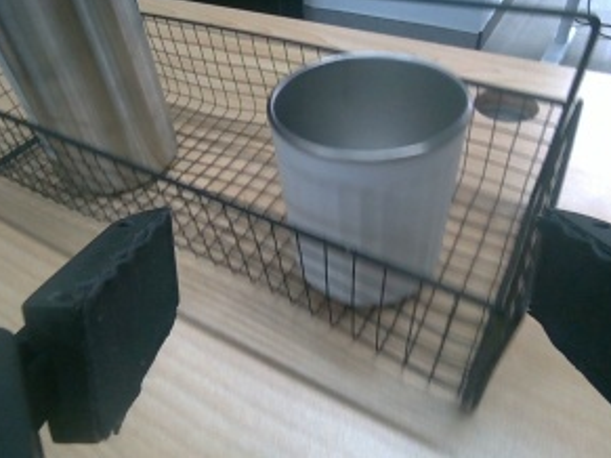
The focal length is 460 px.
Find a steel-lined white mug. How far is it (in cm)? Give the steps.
Location: (372, 110)
Opposite edges: (370, 53), (370, 303)
Apparent size = 303 − 53 = 250 px
Real size ≈ 12.5 cm
Depth = focal length × real size / apparent size = 460 × 12.5 / 250 = 23.0 cm
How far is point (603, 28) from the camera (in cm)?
184.6
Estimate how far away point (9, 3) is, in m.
0.23
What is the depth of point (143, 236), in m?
0.08
